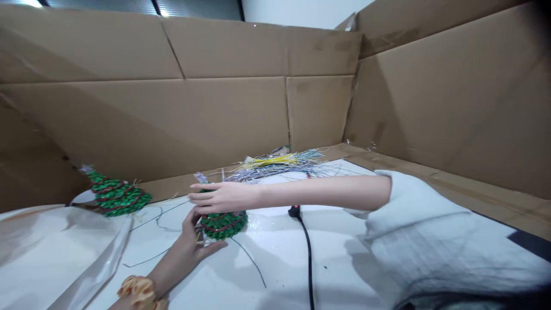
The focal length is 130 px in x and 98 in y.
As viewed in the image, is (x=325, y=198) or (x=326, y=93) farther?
(x=326, y=93)

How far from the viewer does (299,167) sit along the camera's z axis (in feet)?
1.780

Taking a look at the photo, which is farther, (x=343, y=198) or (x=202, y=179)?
(x=202, y=179)

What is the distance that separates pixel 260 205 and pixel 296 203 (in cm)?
5.6

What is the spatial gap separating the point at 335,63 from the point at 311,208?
71.4cm

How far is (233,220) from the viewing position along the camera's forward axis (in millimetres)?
289

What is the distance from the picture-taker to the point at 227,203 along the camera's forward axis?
21.3cm

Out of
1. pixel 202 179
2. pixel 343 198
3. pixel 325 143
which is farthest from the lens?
pixel 325 143

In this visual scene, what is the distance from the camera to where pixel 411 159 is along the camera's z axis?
1.731 feet

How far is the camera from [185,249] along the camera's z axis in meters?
0.238

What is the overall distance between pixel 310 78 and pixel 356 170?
0.512m

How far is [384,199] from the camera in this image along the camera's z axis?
0.590ft

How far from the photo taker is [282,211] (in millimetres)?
341

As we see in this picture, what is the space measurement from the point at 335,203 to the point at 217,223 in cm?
23.9

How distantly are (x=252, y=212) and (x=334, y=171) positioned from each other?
352 millimetres

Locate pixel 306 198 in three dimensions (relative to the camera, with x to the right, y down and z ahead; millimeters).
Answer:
(47, 83, 197)

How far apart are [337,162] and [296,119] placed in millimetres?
319

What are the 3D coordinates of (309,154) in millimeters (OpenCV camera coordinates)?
(173, -7, 659)

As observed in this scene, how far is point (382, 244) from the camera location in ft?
0.508

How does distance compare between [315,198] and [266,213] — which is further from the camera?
[266,213]

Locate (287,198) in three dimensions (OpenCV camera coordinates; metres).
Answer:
(0.020, 0.084, 0.201)

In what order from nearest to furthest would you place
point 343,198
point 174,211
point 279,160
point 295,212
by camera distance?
point 343,198 → point 295,212 → point 174,211 → point 279,160

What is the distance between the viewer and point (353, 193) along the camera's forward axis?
0.186 meters
